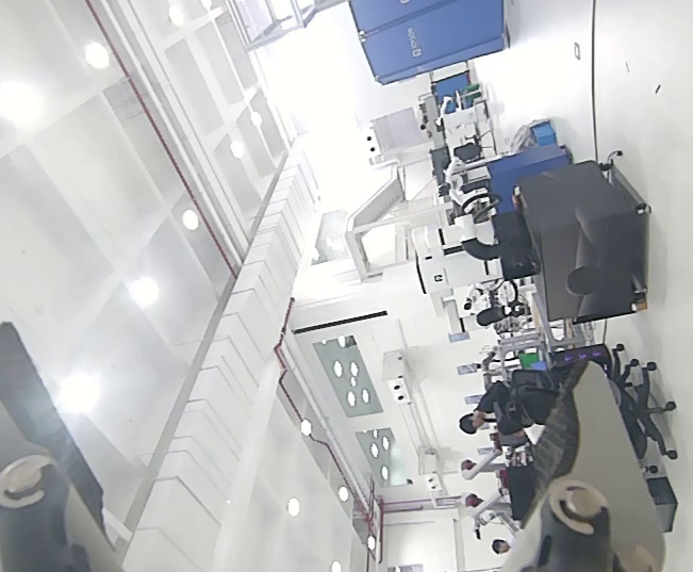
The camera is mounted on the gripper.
How far is point (388, 153) from me, looking through this camera? No need to be exact.
7.8 m
I want to know how far point (50, 110) is from the camera. No need to be exact.
4.4 m
Based on this photo, what's the distance between point (416, 431) and point (50, 110)? No need to be exact.
6.4 m
